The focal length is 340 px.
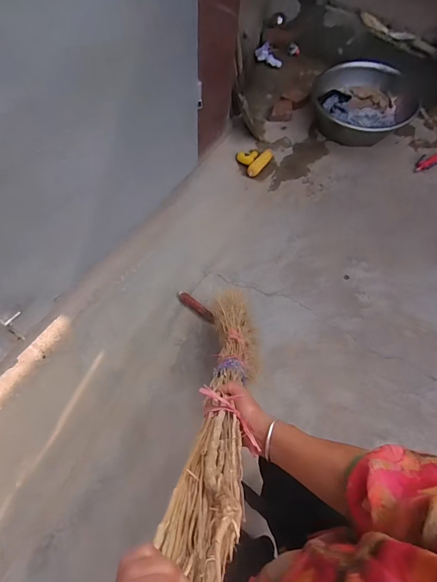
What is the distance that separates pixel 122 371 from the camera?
1.392 meters

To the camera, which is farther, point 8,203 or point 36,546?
point 36,546

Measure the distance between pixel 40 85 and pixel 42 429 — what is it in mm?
1195

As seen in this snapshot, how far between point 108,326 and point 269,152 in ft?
4.469

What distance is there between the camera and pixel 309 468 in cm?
41.8

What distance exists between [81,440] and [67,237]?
2.588ft

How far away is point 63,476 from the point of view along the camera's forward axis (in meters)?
1.176

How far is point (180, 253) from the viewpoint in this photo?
66.88 inches

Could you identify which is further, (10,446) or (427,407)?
(427,407)

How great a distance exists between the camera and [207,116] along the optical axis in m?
2.152

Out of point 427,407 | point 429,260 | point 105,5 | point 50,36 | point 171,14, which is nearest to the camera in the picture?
point 50,36

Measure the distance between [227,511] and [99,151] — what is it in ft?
4.038

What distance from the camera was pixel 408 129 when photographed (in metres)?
2.315

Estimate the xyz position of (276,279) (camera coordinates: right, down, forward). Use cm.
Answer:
(26.8, -3.9, 167.9)

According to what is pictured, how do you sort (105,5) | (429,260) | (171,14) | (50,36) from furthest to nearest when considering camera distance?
(429,260)
(171,14)
(105,5)
(50,36)

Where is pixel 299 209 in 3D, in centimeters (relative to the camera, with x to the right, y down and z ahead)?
(42.0, -41.7, 192.5)

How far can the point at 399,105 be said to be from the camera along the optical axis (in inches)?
92.93

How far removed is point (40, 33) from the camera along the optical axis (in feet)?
2.946

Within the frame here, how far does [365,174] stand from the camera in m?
2.032

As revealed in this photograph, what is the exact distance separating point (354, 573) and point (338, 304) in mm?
1487

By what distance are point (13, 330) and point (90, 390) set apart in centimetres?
37.9

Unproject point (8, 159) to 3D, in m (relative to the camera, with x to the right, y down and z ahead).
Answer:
(-0.573, -0.350, 0.929)

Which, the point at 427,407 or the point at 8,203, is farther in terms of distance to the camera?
the point at 427,407
